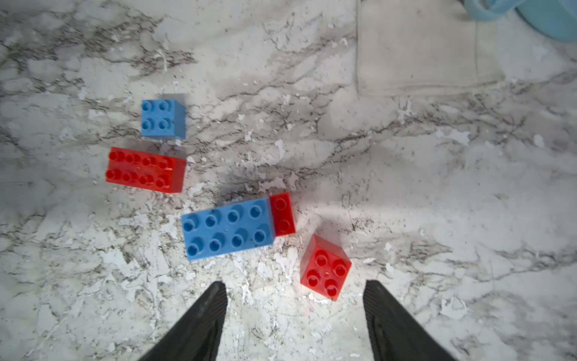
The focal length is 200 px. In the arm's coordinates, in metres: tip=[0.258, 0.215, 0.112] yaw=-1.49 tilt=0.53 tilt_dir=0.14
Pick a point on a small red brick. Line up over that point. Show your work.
Small red brick: pixel (324, 266)
Going straight down, the gripper lands at: (295, 241)
Error right in the image ~ 0.023 m
Error up in the image ~ -0.008 m
Image right, in the arm's axes = (cos(yaw), sin(yaw)) = (cos(-1.49), sin(-1.49)) = (0.081, -0.997)
Image up, in the arm's axes = (-sin(yaw), cos(yaw)) = (0.997, 0.081)
Move = error right * image right + error up * image up = 0.023 * (0.081, -0.997) + (-0.008) * (0.997, 0.081) = (-0.006, -0.024) m
Target = tip + move = (0.258, 0.215) + (-0.006, -0.024) = (0.252, 0.191) m
Distance to move = sqrt((-0.006)**2 + (-0.024)**2) = 0.025 m
Lined up before moving (within 0.02 m)? 0.025 >= 0.02, so no
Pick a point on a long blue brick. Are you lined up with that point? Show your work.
Long blue brick: pixel (228, 228)
Going straight down, the gripper lands at: (295, 241)
Error right in the image ~ -0.047 m
Error up in the image ~ 0.021 m
Image right, in the arm's axes = (cos(yaw), sin(yaw)) = (cos(-1.49), sin(-1.49)) = (0.081, -0.997)
Image up, in the arm's axes = (-sin(yaw), cos(yaw)) = (0.997, 0.081)
Move = error right * image right + error up * image up = -0.047 * (0.081, -0.997) + 0.021 * (0.997, 0.081) = (0.017, 0.049) m
Target = tip + move = (0.258, 0.215) + (0.017, 0.049) = (0.275, 0.264) m
Distance to move = sqrt(0.017**2 + 0.049**2) = 0.052 m
Lined up (within 0.02 m)? 0.052 >= 0.02, so no
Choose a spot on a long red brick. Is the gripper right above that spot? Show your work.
Long red brick: pixel (143, 171)
Going straight down, the gripper lands at: (295, 241)
Error right in the image ~ -0.142 m
Error up in the image ~ 0.064 m
Image right, in the arm's axes = (cos(yaw), sin(yaw)) = (cos(-1.49), sin(-1.49)) = (0.081, -0.997)
Image up, in the arm's axes = (-sin(yaw), cos(yaw)) = (0.997, 0.081)
Move = error right * image right + error up * image up = -0.142 * (0.081, -0.997) + 0.064 * (0.997, 0.081) = (0.052, 0.147) m
Target = tip + move = (0.258, 0.215) + (0.052, 0.147) = (0.310, 0.362) m
Distance to move = sqrt(0.052**2 + 0.147**2) = 0.156 m
Lined up (within 0.02 m)? 0.156 >= 0.02, so no
